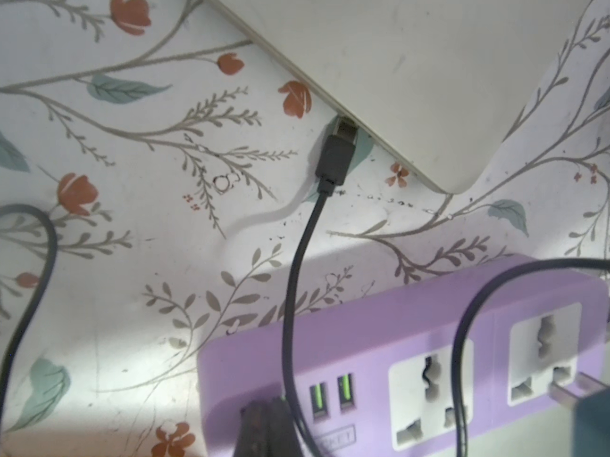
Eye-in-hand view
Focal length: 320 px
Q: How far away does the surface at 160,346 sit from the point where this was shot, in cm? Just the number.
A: 10.4
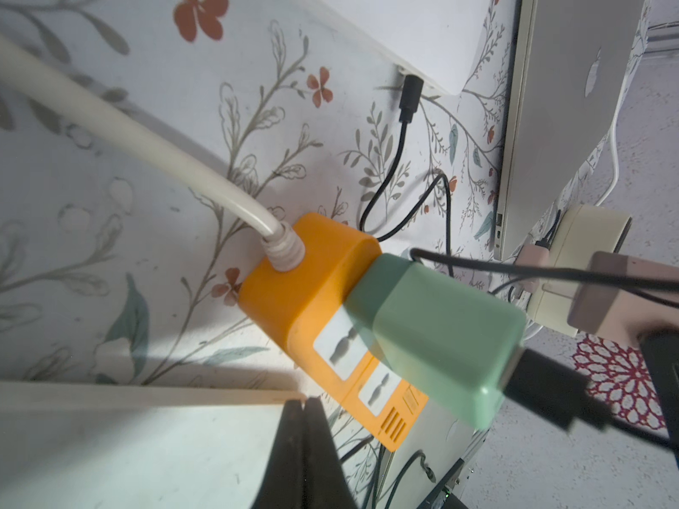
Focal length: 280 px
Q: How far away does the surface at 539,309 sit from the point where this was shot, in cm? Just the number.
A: 51.9
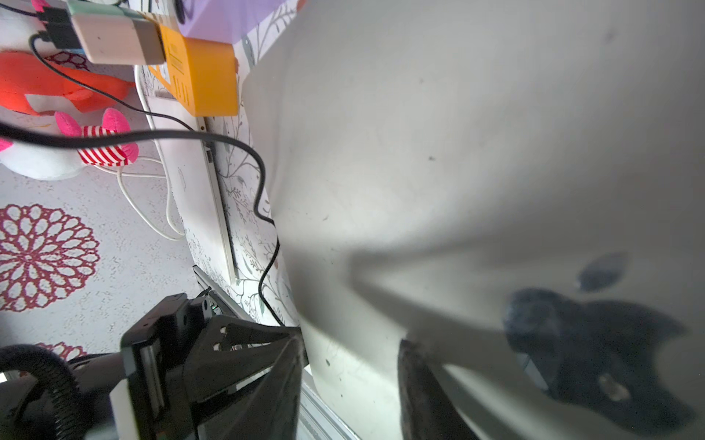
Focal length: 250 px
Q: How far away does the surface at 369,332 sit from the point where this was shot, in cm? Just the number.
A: 11.4
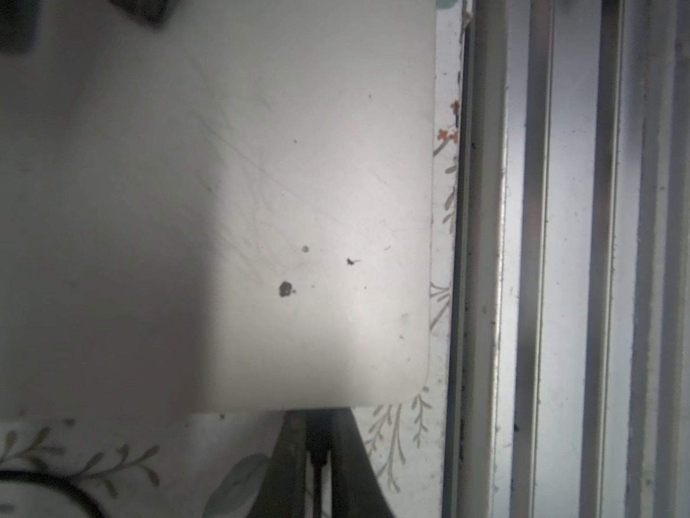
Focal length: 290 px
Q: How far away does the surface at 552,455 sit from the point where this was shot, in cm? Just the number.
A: 11.5
